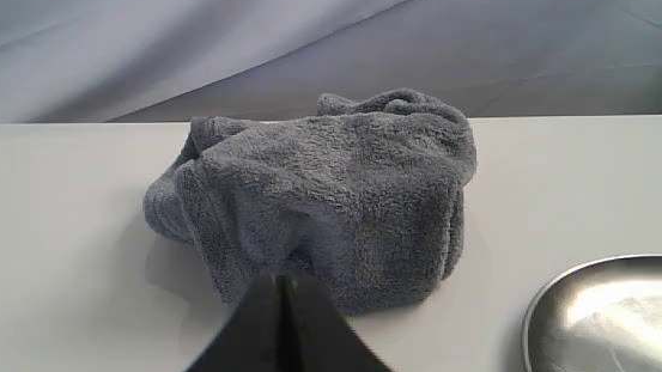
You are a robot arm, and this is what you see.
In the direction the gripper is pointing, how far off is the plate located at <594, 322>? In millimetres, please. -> Around 222 mm
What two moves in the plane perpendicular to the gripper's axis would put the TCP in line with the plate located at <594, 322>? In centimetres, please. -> 20.0 cm right, 14.2 cm down
